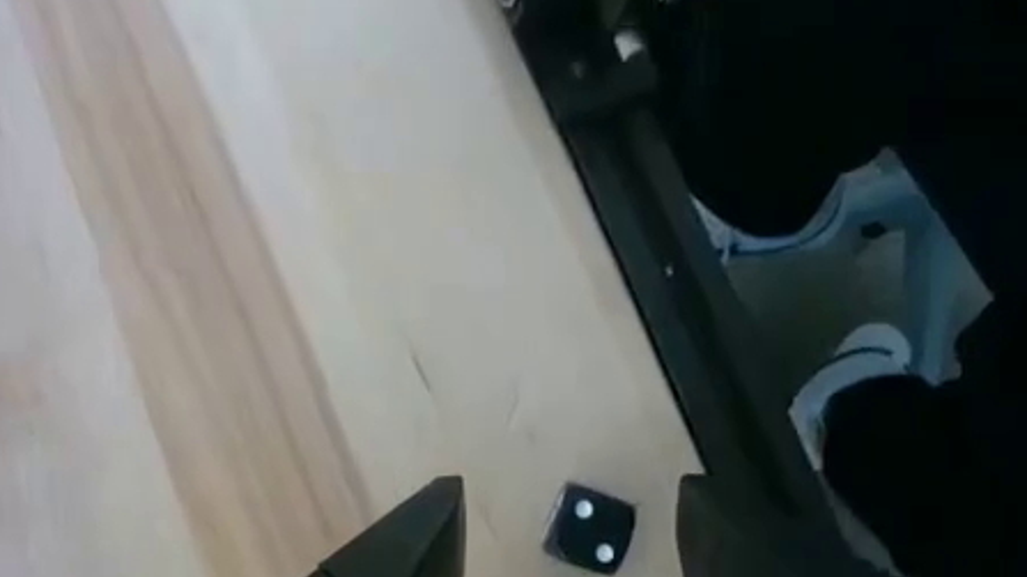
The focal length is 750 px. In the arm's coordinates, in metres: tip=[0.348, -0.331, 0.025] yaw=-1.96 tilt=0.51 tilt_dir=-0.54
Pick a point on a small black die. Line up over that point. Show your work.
Small black die: at (589, 529)
Spot straight below the gripper: (552, 500)
Gap right in the image ≈ 0.006 m
Gap up in the image ≈ -0.005 m
Image right, in the arm's axes = (cos(yaw), sin(yaw)) = (cos(-1.96), sin(-1.96)) = (-0.379, -0.925)
Image up, in the arm's axes = (-sin(yaw), cos(yaw)) = (0.925, -0.379)
Move = gap right · image right + gap up · image up = 0.006 · (-0.379, -0.925) + (-0.005) · (0.925, -0.379) = (-0.007, -0.004) m
New position = tip + move = (0.348, -0.331) + (-0.007, -0.004) = (0.341, -0.335) m
Length of the move = √((-0.007)² + (-0.004)²) = 0.008 m
Lined up before moving (within 0.02 m)? 0.008 < 0.02, so yes
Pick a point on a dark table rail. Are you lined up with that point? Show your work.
Dark table rail: at (653, 254)
Spot straight below the gripper: (552, 500)
Gap right in the image ≈ 0.021 m
Gap up in the image ≈ 0.049 m
Image right, in the arm's axes = (cos(yaw), sin(yaw)) = (cos(-1.96), sin(-1.96)) = (-0.379, -0.925)
Image up, in the arm's axes = (-sin(yaw), cos(yaw)) = (0.925, -0.379)
Move = gap right · image right + gap up · image up = 0.021 · (-0.379, -0.925) + 0.049 · (0.925, -0.379) = (0.037, -0.038) m
New position = tip + move = (0.348, -0.331) + (0.037, -0.038) = (0.385, -0.369) m
Length of the move = √(0.037² + (-0.038)²) = 0.053 m
Lined up (within 0.02 m)? 0.053 ≥ 0.02, so no
